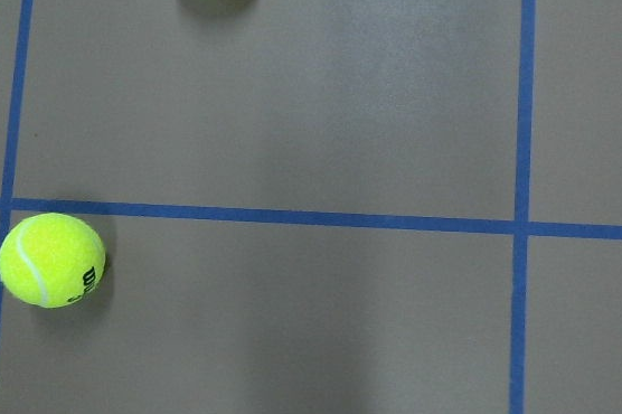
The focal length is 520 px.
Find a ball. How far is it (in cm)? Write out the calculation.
Position in the image: (52, 255)
Edge pixels: (40, 305), (63, 214)
Span in the image = √((63 − 40)² + (305 − 214)²) = 94 px
Actual span ≈ 6.5 cm
Depth = focal length × actual span ÷ span in the image = 520 × 6.5 ÷ 94 = 36.0 cm
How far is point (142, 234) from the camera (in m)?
0.40
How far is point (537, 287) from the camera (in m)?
0.37
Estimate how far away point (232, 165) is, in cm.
39.8
